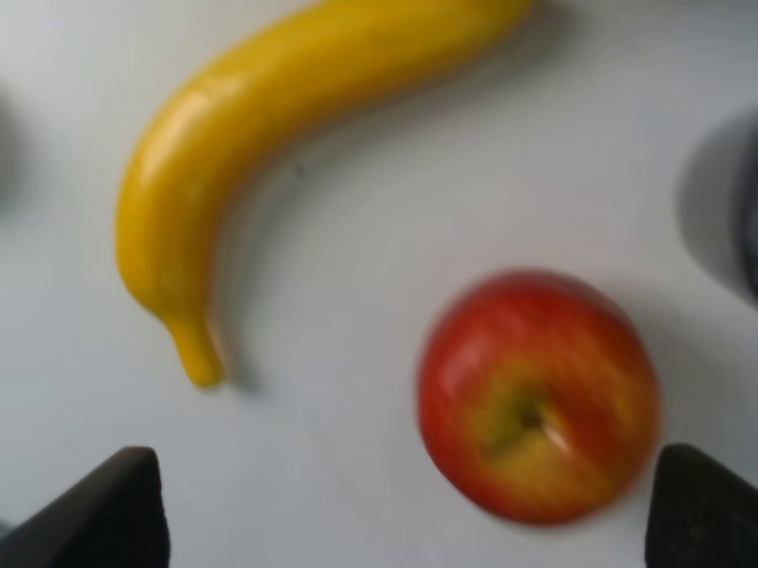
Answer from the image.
Find the banana at (261, 131) in the image. Is the red apple at (540, 395) to the right or left of it?
right
The red apple at (540, 395) is the goal: which vertical direction on screen gets the banana at (261, 131) there?
down
